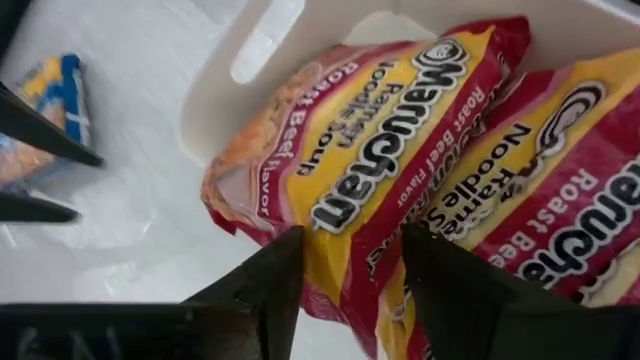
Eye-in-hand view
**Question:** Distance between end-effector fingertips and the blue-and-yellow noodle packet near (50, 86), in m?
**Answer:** 0.327m

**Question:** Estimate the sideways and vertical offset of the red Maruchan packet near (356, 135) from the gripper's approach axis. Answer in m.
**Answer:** right: 0.002m, up: 0.030m

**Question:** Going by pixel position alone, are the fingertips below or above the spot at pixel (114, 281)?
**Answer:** above

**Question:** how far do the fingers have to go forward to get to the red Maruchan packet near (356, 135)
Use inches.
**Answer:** 0.8in

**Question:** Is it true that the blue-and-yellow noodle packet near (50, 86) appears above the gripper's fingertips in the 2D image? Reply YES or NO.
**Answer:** YES

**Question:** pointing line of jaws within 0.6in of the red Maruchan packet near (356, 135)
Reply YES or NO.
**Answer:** NO

